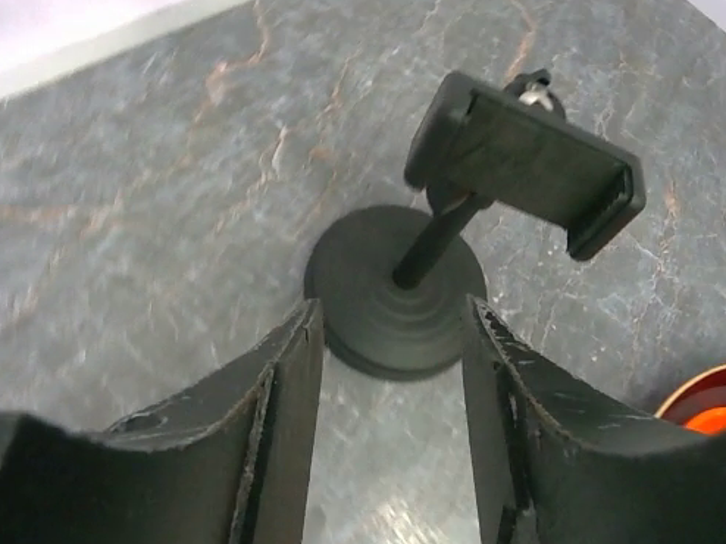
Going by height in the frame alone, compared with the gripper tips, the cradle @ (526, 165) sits higher.
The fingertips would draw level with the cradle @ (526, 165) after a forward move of 6.1 centimetres.
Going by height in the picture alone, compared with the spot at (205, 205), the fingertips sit lower.
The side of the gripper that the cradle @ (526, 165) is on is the right.
